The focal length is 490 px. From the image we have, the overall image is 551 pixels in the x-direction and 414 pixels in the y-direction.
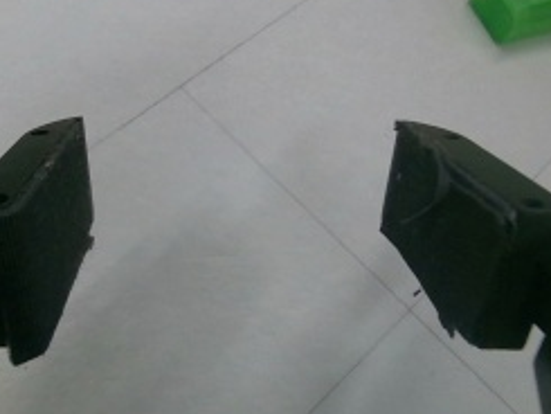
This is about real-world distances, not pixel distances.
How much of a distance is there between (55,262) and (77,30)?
9.8cm

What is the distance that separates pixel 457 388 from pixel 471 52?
0.349ft

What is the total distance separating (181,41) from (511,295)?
122mm

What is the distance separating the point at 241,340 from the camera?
0.405 ft

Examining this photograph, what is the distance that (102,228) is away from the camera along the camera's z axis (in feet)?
0.423

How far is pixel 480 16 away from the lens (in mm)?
175

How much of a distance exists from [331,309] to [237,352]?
0.027 metres

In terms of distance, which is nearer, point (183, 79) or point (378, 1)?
point (183, 79)

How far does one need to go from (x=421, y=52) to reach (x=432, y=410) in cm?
10.9

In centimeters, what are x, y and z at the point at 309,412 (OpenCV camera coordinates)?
(0.8, 4.9, 11.9)

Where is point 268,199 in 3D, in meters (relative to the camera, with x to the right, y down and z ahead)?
(-0.002, -0.002, 0.139)

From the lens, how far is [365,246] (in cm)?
13.8

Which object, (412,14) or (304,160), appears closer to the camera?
(304,160)

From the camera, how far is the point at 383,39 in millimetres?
168

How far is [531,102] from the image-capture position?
0.165 meters

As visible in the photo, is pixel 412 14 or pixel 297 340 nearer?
pixel 297 340

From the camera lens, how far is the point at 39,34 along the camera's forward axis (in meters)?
0.151

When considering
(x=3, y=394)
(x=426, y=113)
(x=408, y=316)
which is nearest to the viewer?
(x=3, y=394)

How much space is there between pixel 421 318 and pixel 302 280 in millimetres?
31

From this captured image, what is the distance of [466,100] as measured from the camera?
16.2cm

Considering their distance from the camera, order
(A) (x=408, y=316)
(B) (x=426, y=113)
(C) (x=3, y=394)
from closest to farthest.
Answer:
1. (C) (x=3, y=394)
2. (A) (x=408, y=316)
3. (B) (x=426, y=113)

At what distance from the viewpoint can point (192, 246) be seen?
131 millimetres

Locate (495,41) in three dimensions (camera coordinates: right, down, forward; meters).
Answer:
(0.072, -0.055, 0.173)
